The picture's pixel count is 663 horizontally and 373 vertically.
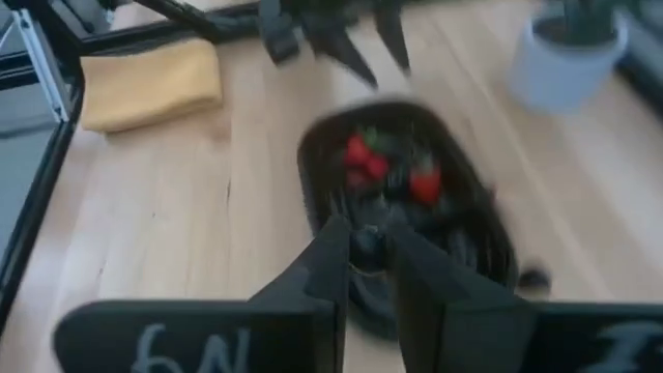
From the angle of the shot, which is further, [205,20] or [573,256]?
[205,20]

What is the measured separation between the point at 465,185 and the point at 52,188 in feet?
1.603

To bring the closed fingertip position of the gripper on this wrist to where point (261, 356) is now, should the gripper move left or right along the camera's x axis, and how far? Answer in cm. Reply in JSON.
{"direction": "left", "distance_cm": 1.8}

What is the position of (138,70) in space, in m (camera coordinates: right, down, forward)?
(-0.277, -0.165, 0.481)

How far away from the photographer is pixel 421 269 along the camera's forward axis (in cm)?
7.1

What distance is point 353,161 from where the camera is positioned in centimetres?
36.3

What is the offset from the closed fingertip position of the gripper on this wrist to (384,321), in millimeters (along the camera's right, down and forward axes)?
(32, 89, 154)

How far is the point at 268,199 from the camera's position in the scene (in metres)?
0.374

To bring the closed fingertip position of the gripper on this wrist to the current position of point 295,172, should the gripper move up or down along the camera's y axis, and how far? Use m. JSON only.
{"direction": "up", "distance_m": 0.033}

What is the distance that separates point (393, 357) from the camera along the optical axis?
27.7 centimetres

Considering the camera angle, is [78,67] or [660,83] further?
[78,67]

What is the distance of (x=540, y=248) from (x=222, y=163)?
353 millimetres

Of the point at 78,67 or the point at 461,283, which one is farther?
the point at 78,67

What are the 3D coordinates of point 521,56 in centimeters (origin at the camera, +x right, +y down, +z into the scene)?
(21.4, -14.4, 37.3)

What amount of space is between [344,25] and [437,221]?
0.200 metres

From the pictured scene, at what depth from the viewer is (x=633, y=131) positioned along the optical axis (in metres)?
0.363

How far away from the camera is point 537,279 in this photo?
0.919 ft

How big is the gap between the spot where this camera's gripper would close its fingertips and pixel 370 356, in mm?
213

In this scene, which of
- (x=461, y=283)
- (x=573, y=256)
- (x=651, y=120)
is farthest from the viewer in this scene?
(x=651, y=120)

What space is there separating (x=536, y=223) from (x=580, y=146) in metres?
0.114

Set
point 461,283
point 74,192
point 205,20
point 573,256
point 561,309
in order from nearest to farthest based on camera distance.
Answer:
point 561,309
point 461,283
point 573,256
point 74,192
point 205,20

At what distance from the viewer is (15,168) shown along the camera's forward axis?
44.0 cm

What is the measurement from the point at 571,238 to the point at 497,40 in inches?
11.64

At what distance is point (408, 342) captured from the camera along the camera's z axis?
0.079 m

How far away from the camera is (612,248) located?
302 mm

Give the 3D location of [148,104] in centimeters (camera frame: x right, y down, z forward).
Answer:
(-24.2, -10.8, 44.5)

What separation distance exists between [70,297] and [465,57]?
21.54 inches
